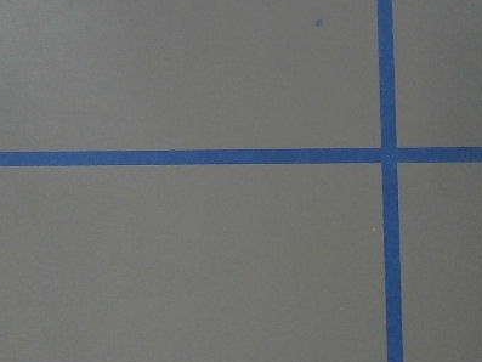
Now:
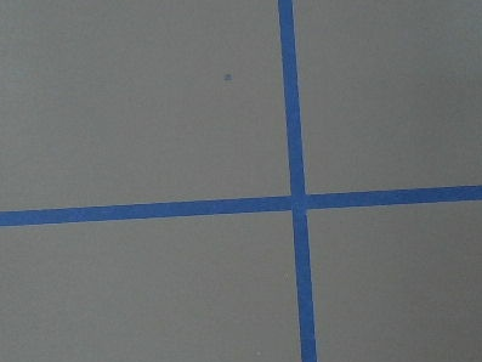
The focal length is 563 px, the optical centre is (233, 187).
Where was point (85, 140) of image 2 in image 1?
[171, 82]
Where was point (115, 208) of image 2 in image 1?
[200, 152]
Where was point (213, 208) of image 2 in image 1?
[299, 157]
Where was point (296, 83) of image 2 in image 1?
[392, 31]
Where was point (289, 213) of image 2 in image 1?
[379, 165]
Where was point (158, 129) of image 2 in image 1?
[246, 74]
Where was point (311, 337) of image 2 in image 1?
[396, 293]
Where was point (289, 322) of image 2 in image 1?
[374, 277]
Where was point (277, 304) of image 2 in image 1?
[362, 258]
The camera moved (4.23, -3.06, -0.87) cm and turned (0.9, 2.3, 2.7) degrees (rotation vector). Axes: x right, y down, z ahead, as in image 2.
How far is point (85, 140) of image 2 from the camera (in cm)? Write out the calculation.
Same point in image 1: (171, 82)
Lens distortion: small
Without the rotation = (171, 82) rotated by (-0.9, -2.3, -2.7) degrees = (144, 94)
Shift in x = 144 - 85 = 59 px
Pixels from centre = 144 - 233 = -89 px
Depth = (focal length * move right - pixels from centre * move ahead) / shift = (563 * 4.23 - (-89) * (-0.87)) / 59 = (2381.49 - 77.43) / 59 = 2304.06 / 59 = 39.1 cm
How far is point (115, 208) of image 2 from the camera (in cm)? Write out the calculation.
Same point in image 1: (200, 152)
Lens distortion: small
Without the rotation = (200, 152) rotated by (-0.9, -2.3, -2.7) degrees = (176, 163)
Shift in x = 176 - 115 = 61 px
Pixels from centre = 176 - 233 = -57 px
Depth = (focal length * move right - pixels from centre * move ahead) / shift = (563 * 4.23 - (-57) * (-0.87)) / 61 = (2381.49 - 49.59) / 61 = 2331.9 / 61 = 38.2 cm
